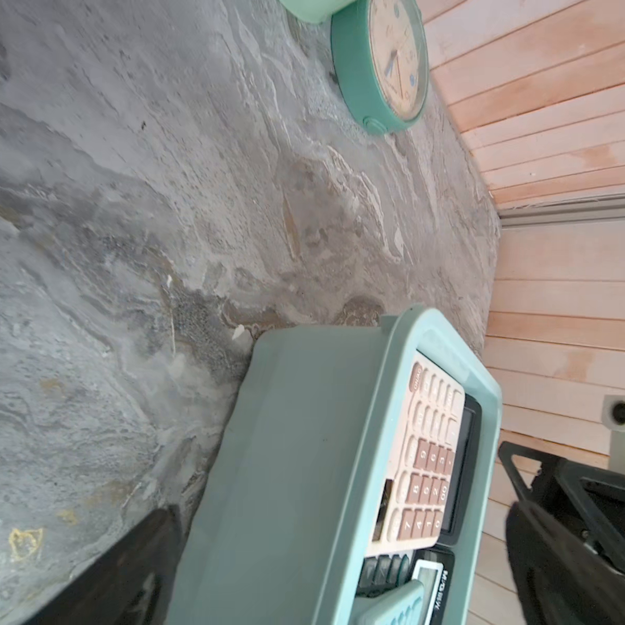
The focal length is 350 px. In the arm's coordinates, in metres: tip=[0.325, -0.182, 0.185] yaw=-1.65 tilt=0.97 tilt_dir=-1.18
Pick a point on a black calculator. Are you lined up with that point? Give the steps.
Black calculator: at (444, 585)
Spot straight below the gripper: (107, 399)
Gap right in the picture ~ 0.191 m
Gap up in the picture ~ -0.168 m
Picture right, in the arm's axes = (cos(yaw), sin(yaw)) = (cos(-1.65), sin(-1.65)) = (-0.079, -0.997)
Picture up, in the arm's axes = (-sin(yaw), cos(yaw)) = (0.997, -0.079)
Move = gap right * picture right + gap up * picture up = 0.191 * (-0.079, -0.997) + (-0.168) * (0.997, -0.079) = (-0.183, -0.177) m
Target = tip + move = (0.325, -0.182) + (-0.183, -0.177) = (0.142, -0.359) m
Distance to move = sqrt((-0.183)**2 + (-0.177)**2) = 0.255 m
Lined up (within 0.02 m)? 0.255 >= 0.02, so no
